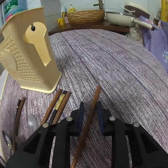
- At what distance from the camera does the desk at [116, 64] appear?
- 0.182 m
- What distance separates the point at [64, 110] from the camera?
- 0.129 m
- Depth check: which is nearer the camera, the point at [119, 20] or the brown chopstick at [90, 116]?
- the brown chopstick at [90, 116]
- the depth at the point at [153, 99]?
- 0.111 m
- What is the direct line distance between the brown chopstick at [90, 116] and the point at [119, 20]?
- 0.662 m
